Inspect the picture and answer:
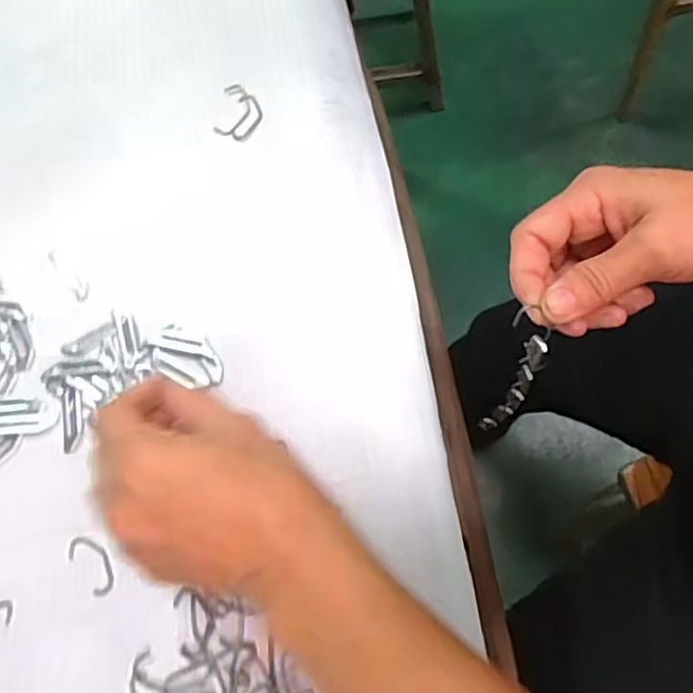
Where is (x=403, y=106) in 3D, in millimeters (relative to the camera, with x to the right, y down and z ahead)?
(121, -511, 1304)

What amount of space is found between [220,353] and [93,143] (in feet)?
0.618

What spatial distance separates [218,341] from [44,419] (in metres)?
0.100

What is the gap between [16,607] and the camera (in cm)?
39.6

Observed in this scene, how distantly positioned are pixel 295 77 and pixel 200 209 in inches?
4.60

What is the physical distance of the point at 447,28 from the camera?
4.255ft

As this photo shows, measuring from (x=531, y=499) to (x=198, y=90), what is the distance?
0.791 m

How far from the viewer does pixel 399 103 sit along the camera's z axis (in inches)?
51.27

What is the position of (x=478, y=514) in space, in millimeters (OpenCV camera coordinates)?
(79, 89, 393)

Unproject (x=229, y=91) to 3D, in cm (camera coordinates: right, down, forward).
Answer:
(-8.2, -18.6, 46.2)

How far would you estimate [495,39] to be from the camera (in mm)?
1324

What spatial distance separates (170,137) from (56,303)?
0.423 ft

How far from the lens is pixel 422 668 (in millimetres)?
256

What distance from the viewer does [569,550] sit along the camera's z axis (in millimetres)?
968

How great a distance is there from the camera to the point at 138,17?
0.509 metres

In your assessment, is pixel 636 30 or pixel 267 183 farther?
pixel 636 30

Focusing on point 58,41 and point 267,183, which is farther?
point 58,41

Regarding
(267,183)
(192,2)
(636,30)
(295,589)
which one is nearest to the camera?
(295,589)

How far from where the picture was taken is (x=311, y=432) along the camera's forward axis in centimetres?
38.9

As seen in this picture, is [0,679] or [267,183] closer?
[0,679]

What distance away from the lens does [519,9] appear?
1.321 metres

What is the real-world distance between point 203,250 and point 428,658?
0.275 meters

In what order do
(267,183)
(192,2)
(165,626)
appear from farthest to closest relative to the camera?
(192,2) → (267,183) → (165,626)
